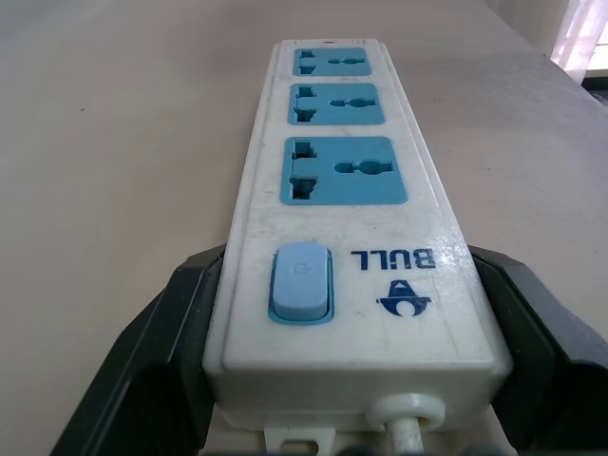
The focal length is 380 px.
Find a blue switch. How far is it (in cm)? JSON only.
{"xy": [300, 287], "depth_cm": 7.3}
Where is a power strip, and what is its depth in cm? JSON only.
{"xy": [353, 323], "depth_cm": 7.0}
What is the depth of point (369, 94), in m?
0.141
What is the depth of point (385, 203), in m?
0.094
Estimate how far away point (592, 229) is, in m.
0.133
